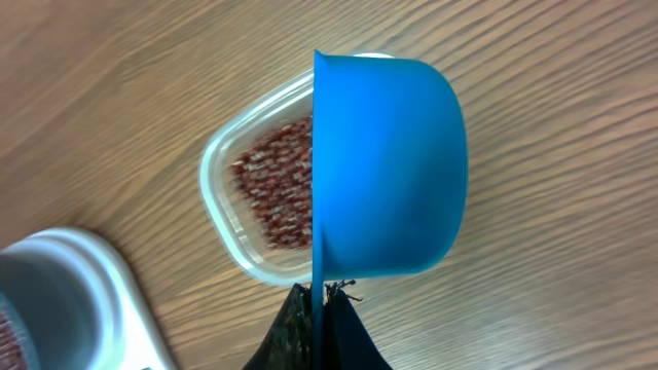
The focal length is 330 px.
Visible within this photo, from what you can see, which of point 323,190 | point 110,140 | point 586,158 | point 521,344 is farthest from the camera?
point 110,140

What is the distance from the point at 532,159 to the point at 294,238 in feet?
0.61

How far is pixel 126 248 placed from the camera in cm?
32.6

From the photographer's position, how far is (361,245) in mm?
91

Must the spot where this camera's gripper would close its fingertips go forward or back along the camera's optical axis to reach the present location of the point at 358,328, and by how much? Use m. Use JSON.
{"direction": "back", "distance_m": 0.027}

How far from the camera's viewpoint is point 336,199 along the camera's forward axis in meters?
0.09

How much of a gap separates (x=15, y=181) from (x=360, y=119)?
0.42 m

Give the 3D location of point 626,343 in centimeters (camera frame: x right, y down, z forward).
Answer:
(21.9, 11.7, 24.2)

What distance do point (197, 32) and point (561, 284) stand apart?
357 millimetres

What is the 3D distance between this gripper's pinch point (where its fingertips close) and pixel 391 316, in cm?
20.5

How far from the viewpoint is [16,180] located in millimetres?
348

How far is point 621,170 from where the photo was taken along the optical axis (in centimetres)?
23.1

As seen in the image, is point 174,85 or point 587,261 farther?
point 174,85

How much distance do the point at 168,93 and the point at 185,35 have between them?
0.05 metres

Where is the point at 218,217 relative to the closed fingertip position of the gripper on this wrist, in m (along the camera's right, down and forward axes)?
(-0.072, -0.012, 0.127)

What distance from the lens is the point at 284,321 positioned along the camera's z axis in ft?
0.23

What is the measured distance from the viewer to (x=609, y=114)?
0.23 m

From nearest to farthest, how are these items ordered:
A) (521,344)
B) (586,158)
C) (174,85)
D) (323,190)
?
(323,190) < (586,158) < (521,344) < (174,85)

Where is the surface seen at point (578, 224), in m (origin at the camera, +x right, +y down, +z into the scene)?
(0.184, 0.030, 0.241)

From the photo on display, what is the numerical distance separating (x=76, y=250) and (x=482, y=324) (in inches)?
14.07

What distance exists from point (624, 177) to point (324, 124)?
254 mm

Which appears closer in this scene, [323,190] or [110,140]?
[323,190]

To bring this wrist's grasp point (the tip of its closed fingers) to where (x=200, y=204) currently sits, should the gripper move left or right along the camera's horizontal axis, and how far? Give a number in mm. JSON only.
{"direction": "left", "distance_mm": 114}

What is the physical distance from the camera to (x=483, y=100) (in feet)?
0.81

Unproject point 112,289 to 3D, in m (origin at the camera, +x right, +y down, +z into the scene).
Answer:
(-0.195, 0.097, 0.302)

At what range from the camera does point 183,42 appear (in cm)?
29.2

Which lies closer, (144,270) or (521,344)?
(521,344)
